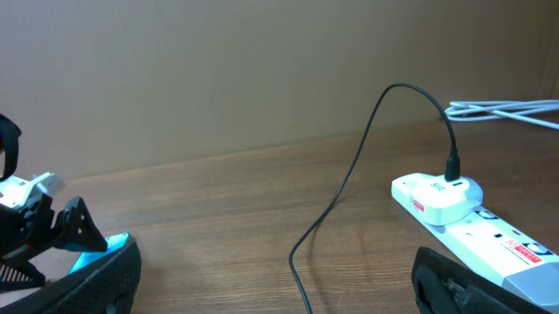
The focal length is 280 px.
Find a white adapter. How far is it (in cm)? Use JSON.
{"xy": [443, 200], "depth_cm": 29.1}
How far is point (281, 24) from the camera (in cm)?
53.0
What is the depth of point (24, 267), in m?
0.336
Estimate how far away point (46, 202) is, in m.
0.315
